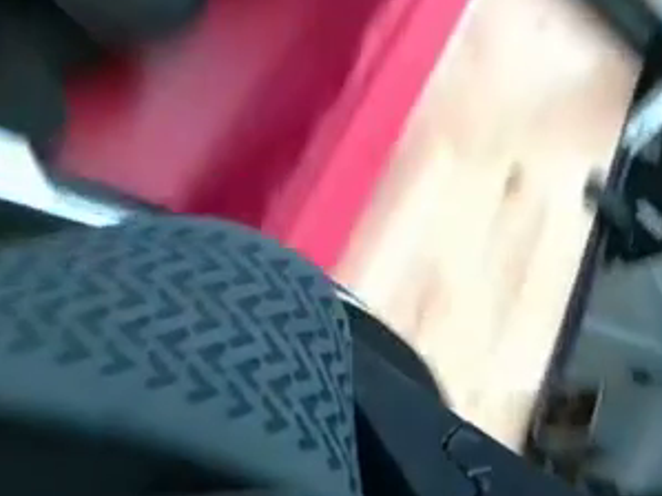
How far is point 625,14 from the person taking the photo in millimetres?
752

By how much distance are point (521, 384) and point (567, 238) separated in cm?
14.5

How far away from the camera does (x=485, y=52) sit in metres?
0.62

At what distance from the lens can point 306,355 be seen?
79mm

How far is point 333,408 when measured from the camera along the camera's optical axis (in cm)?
7.5

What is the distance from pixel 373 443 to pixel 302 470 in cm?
1.2

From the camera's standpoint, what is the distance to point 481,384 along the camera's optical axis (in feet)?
1.65

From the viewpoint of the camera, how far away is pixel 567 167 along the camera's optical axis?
639 millimetres

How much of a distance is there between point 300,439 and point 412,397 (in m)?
0.02

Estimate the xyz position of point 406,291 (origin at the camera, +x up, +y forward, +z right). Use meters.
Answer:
(-0.028, 0.488, 0.048)

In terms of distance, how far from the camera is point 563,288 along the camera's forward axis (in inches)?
23.08

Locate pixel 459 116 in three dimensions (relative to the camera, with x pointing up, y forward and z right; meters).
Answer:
(0.103, 0.573, 0.098)

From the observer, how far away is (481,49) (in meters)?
0.61

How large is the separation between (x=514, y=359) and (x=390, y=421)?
0.47 m

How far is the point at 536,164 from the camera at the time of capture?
0.61 meters

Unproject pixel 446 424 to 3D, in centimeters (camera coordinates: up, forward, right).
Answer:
(-1.8, 7.6, 1.2)
